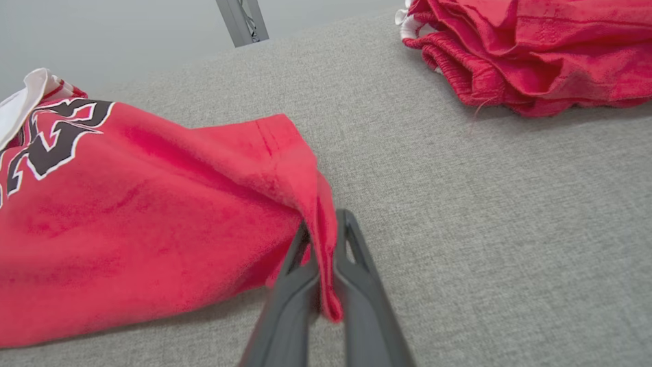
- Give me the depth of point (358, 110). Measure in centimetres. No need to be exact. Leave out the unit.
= 21
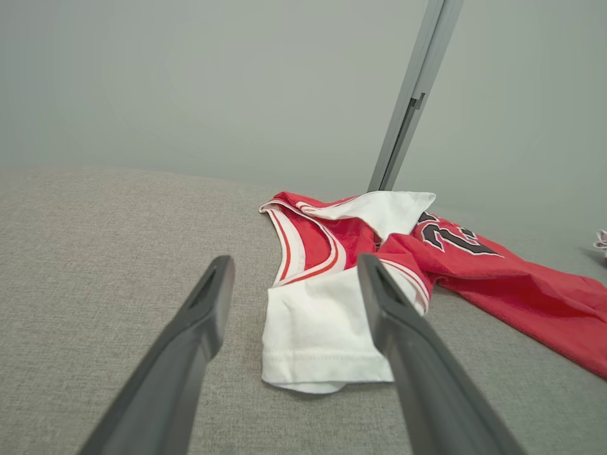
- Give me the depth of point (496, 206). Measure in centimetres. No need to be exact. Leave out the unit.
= 85
